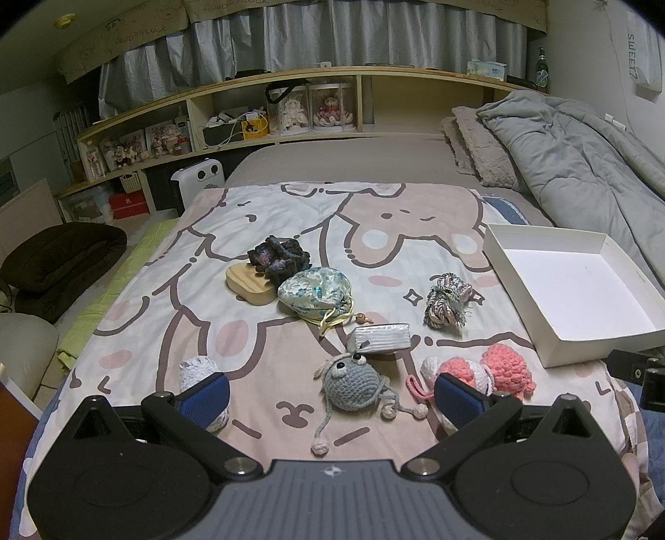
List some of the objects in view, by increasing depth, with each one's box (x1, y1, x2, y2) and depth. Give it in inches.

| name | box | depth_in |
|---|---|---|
| gray crocheted toy | [311, 353, 428, 456] | 10.5 |
| pink crocheted toy | [406, 344, 536, 400] | 10.8 |
| white yarn bundle | [179, 356, 229, 432] | 11.0 |
| gray rope bundle | [424, 272, 473, 329] | 14.6 |

